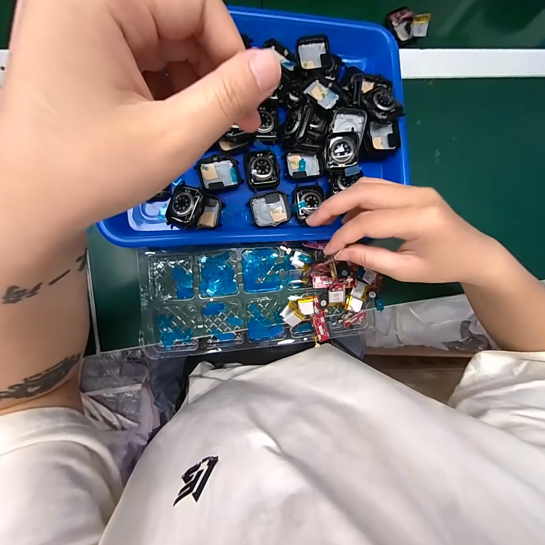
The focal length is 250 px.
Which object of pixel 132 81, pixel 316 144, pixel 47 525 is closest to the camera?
pixel 132 81

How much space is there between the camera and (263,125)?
27.6 cm

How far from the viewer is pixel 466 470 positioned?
18.3 centimetres

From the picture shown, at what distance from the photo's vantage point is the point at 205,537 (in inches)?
6.22

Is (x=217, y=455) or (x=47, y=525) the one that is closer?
(x=47, y=525)

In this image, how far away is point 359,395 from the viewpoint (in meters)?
0.27

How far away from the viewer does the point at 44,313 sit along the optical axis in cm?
14.8

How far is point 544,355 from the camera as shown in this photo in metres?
0.26

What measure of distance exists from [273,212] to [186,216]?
0.09 m

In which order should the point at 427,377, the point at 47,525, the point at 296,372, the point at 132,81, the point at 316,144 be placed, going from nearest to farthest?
the point at 132,81
the point at 47,525
the point at 316,144
the point at 296,372
the point at 427,377

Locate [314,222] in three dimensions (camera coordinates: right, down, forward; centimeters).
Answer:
(3.6, -4.2, 21.5)

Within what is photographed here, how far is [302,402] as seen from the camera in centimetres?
27.9

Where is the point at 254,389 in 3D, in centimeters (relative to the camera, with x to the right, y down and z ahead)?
(-2.2, 14.2, 30.6)

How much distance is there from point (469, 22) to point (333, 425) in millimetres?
1061

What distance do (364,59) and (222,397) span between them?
1.437ft

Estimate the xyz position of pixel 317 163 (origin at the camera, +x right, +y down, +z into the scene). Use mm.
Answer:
(52, -125, 289)

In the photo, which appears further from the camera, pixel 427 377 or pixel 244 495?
pixel 427 377

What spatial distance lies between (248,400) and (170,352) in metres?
0.10

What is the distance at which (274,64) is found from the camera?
0.10 m

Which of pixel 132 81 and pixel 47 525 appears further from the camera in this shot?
pixel 47 525

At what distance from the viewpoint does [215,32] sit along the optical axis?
9.6 centimetres

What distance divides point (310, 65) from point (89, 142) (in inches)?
11.77

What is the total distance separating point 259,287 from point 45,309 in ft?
0.62
